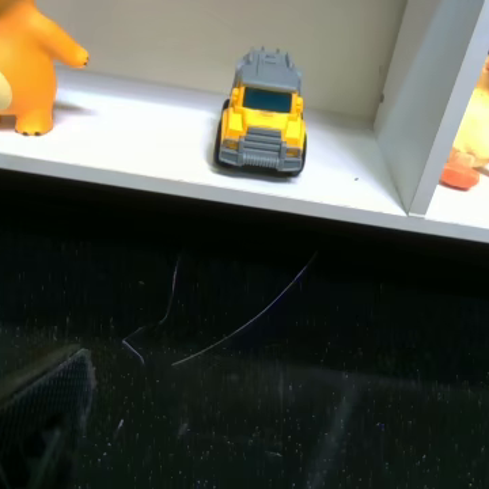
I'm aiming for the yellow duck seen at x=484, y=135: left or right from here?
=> Right for the yellow duck seen at x=484, y=135.
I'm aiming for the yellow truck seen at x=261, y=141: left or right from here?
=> Left for the yellow truck seen at x=261, y=141.
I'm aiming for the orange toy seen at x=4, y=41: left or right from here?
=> Left for the orange toy seen at x=4, y=41.
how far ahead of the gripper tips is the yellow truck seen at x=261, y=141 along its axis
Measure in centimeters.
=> About 22.7 cm along the axis.
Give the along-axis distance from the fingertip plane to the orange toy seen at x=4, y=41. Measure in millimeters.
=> 232 mm in the pointing direction.
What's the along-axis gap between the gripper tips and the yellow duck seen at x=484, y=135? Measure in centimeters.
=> 30.5 cm along the approach axis.
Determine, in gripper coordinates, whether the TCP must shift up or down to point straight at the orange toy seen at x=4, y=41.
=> The gripper should go up.
